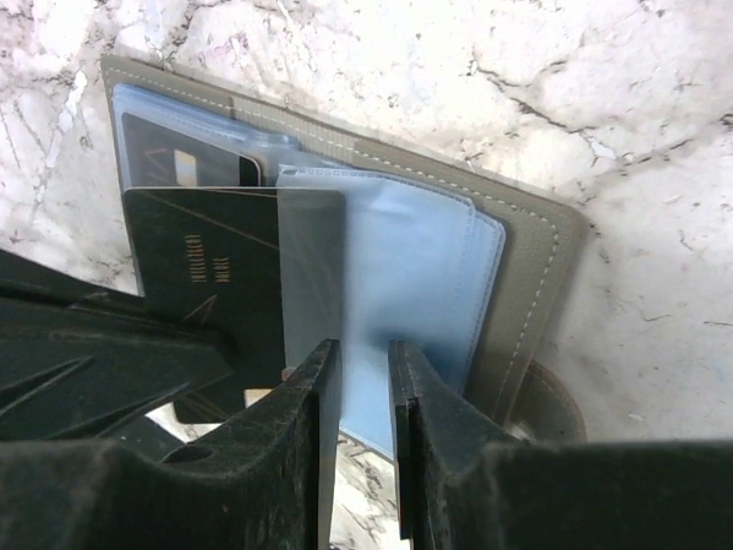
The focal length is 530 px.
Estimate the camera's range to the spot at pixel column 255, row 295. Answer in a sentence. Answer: The distance from the camera to the spot at pixel column 255, row 295 is 15 centimeters.
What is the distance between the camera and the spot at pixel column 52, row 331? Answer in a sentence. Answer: The scene depth at the spot at pixel column 52, row 331 is 13 centimeters.
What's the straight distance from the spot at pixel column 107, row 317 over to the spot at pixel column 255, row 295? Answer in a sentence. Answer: The distance separating the spot at pixel column 107, row 317 and the spot at pixel column 255, row 295 is roughly 4 centimeters.
